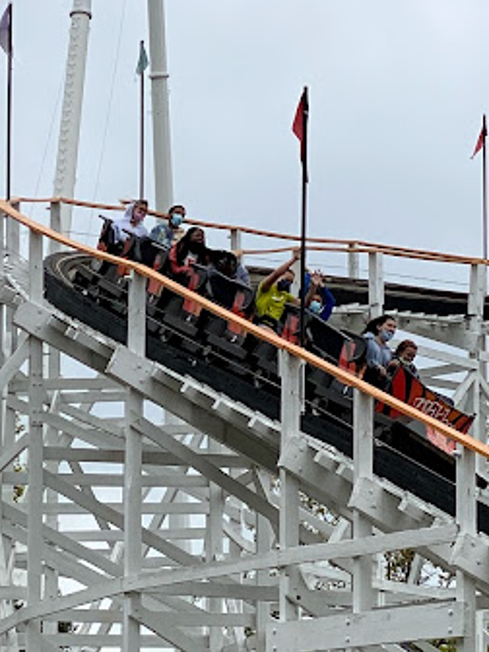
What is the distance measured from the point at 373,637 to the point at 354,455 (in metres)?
1.52

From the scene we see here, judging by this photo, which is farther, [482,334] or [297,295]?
[482,334]

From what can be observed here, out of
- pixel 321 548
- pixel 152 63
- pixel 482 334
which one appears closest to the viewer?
pixel 321 548

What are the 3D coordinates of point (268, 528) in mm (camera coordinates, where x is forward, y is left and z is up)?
(25986, -275, -2305)

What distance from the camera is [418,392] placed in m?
19.8

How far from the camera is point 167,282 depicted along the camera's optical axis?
67.4 feet

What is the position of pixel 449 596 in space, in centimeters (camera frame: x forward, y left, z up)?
(1768, -158, -209)

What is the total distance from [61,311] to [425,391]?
4.63 meters

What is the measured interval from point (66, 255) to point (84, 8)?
8921mm

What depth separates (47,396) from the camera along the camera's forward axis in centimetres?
2663

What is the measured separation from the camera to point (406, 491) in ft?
60.3

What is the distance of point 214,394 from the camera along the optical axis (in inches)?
810

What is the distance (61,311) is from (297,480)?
4.18 m

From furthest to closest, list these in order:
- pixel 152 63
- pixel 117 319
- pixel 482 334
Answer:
pixel 152 63
pixel 482 334
pixel 117 319

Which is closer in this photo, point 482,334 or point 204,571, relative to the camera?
point 204,571

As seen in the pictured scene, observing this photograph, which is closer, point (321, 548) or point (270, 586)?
point (321, 548)

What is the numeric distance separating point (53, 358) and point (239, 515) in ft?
19.4

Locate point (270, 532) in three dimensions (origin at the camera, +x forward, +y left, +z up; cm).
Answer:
(2632, -30, -238)

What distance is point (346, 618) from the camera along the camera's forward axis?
18.2 meters

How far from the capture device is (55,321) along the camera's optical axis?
22907 millimetres

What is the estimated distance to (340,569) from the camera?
2665cm

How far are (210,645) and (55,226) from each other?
533 centimetres

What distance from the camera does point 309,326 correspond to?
21128 millimetres
